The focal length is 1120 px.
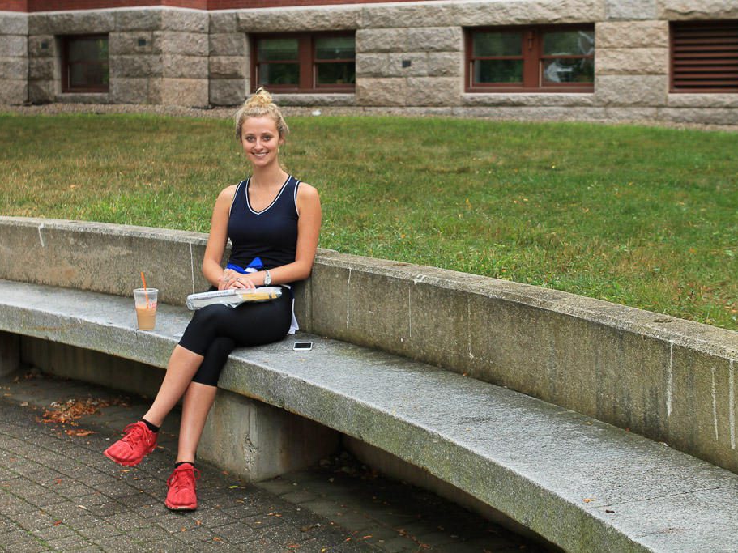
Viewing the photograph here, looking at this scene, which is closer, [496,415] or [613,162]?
[496,415]

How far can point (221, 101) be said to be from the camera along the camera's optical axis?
74.0 ft

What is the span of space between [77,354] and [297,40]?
1576 cm

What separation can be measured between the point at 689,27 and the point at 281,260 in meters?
14.8

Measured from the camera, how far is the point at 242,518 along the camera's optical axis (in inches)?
202

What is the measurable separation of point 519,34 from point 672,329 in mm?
17033

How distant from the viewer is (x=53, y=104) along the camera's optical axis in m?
22.4

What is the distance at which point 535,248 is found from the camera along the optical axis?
6.99 meters

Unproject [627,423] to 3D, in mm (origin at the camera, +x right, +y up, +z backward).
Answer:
(1003, -572, -4329)

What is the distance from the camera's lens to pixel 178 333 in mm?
5949

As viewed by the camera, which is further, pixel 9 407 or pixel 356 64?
pixel 356 64

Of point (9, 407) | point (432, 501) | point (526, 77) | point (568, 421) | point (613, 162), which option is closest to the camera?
point (568, 421)

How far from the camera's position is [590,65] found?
1969 cm

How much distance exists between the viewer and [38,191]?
9.53 m

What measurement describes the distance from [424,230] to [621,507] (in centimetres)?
438

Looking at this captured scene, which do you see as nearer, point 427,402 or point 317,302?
point 427,402

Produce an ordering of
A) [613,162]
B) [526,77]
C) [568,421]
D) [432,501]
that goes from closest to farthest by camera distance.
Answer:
1. [568,421]
2. [432,501]
3. [613,162]
4. [526,77]

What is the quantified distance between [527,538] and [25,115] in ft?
50.0

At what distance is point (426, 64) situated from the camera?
20580 millimetres

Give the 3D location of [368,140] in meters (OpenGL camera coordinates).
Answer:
(-0.01, 1.65, -13.56)

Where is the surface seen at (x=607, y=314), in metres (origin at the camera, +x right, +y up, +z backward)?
(0.94, -0.15, -4.41)

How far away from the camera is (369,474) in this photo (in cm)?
581

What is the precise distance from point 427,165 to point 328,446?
576 centimetres
